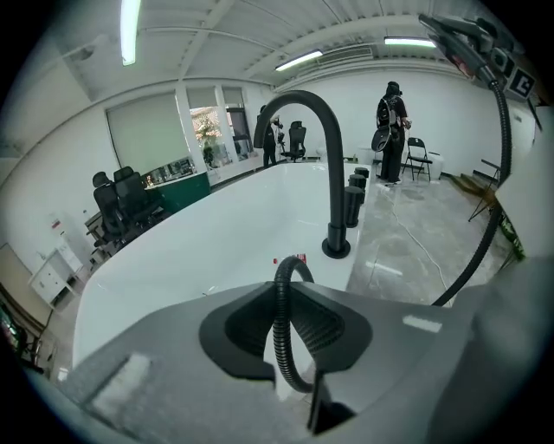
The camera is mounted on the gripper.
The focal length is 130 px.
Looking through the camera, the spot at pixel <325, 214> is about 0.95 m away.
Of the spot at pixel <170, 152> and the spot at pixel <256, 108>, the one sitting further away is the spot at pixel <256, 108>.
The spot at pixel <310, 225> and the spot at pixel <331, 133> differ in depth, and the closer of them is the spot at pixel <331, 133>.
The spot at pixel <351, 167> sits 0.79 m from the camera.
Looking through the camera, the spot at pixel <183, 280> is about 0.55 m away.
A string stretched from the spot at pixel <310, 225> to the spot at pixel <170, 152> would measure 3.24 m.
